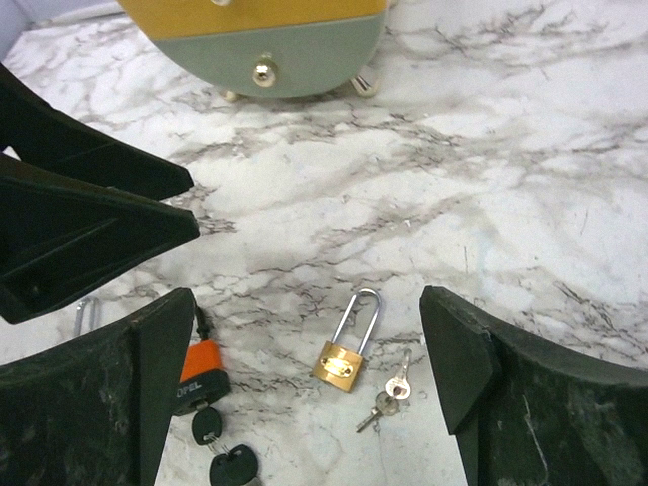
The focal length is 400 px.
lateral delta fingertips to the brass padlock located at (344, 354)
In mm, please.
20 millimeters to the right
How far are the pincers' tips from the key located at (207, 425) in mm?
Approximately 184 millimeters
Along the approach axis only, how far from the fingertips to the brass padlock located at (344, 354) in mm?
Approximately 35 millimeters
